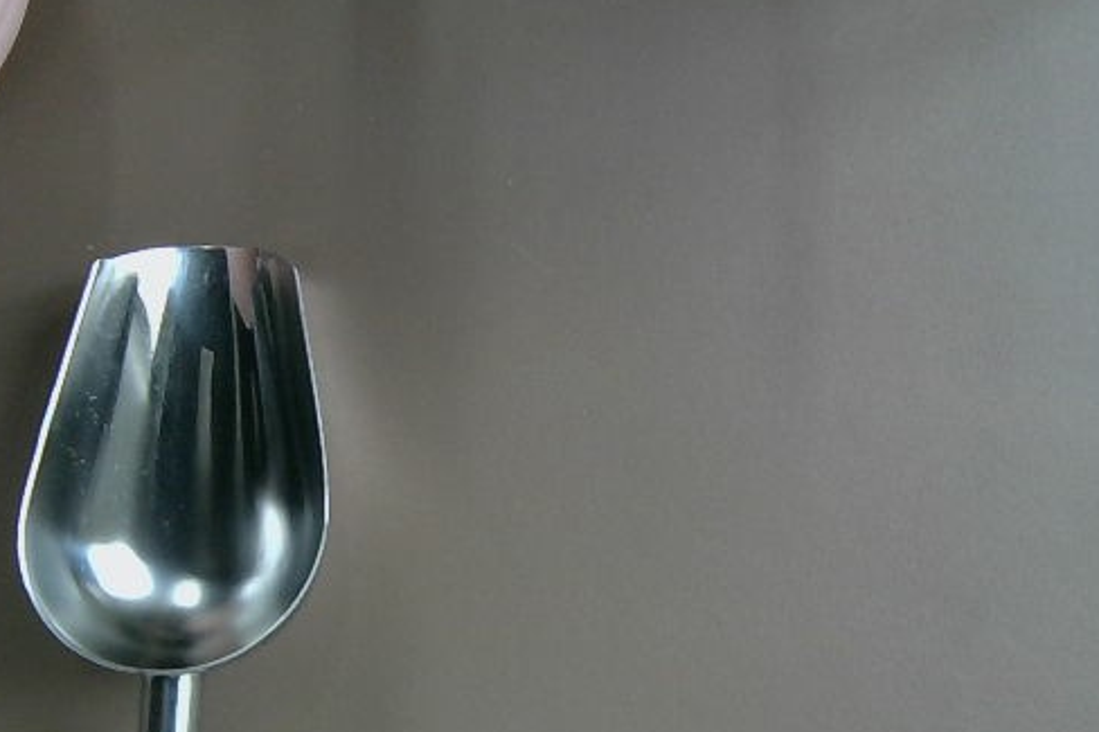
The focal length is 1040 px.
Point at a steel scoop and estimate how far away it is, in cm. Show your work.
Location: (176, 478)
Edges: (21, 573), (265, 639)
Apparent size = √((265 − 21)² + (639 − 573)²) = 253 px
True size ≈ 8.0 cm
Depth = focal length × true size ÷ apparent size = 1040 × 8.0 ÷ 253 = 32.9 cm
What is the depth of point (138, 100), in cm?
37.5
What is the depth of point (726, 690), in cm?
37.3
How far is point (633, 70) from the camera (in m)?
0.376
